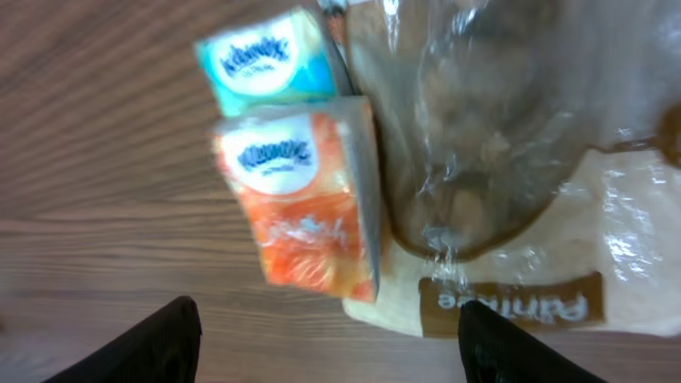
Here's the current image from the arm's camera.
1. Sideways and up-down adjustment to point the claw at the teal packet?
left: 2.4 cm and up: 6.1 cm
2. What's the approach-axis offset to the teal packet from the fingertips?
6.0 cm
